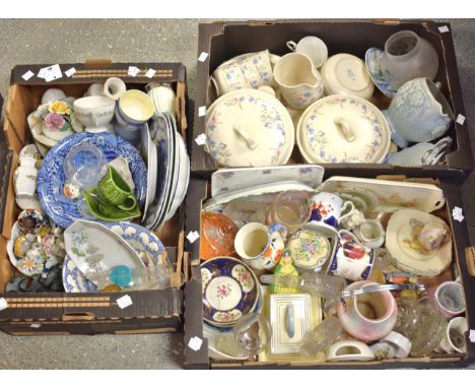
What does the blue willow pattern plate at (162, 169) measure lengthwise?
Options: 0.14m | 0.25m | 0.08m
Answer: 0.25m
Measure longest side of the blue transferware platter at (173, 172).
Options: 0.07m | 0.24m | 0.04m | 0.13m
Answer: 0.24m
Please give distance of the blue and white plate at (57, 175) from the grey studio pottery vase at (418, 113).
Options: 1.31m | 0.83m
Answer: 0.83m
